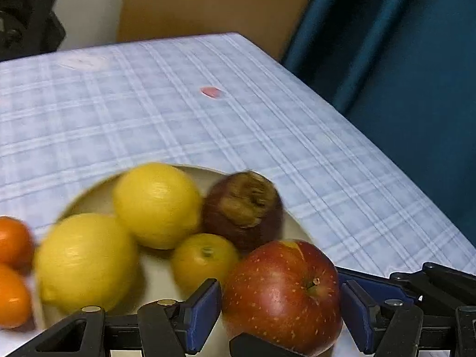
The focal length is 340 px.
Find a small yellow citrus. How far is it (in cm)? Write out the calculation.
Pixel: (205, 263)
Edges: (172, 274), (234, 247)
Size in pixels = sqrt((234 - 172)^2 + (274 - 247)^2) = 68 px
Real size ≈ 3.8 cm
Depth = focal length * real size / size in pixels = 340 * 3.8 / 68 = 19.0 cm
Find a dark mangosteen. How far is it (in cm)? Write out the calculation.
Pixel: (243, 212)
Edges: (209, 189), (281, 232)
Size in pixels = sqrt((281 - 209)^2 + (232 - 189)^2) = 84 px
Real size ≈ 5.2 cm
Depth = focal length * real size / size in pixels = 340 * 5.2 / 84 = 21.0 cm
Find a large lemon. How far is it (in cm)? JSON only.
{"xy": [88, 259], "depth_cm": 14.1}
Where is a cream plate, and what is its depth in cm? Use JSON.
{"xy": [88, 197], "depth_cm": 19.6}
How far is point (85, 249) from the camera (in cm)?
14.1
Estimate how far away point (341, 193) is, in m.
0.331
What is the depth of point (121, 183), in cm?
18.4
